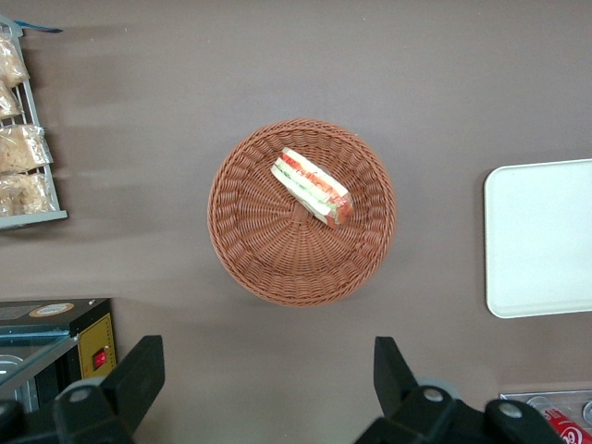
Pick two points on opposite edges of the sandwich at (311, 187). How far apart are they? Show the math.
Actual span ≈ 5.4 cm
Opposite edges: (300, 202), (325, 172)
Apparent span = √((325 − 300)² + (202 − 172)²) = 39 px
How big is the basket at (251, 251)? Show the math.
Actual span ≈ 29.1 cm
Opposite edges: (207, 212), (395, 212)
Apparent span = 395 − 207 = 188 px
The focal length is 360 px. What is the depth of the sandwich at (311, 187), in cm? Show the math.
Distance = focal length × actual span / apparent span = 360 × 5.4 / 39 = 49.8 cm
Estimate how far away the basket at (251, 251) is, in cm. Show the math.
Distance = focal length × actual span / apparent span = 360 × 29.1 / 188 = 55.7 cm
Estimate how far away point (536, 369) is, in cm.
64.7
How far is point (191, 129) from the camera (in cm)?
59.6
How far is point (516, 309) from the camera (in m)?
0.63
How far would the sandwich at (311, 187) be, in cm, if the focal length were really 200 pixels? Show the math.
Distance = focal length × actual span / apparent span = 200 × 5.4 / 39 = 27.7 cm
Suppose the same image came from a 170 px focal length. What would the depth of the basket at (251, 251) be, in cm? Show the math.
Distance = focal length × actual span / apparent span = 170 × 29.1 / 188 = 26.3 cm
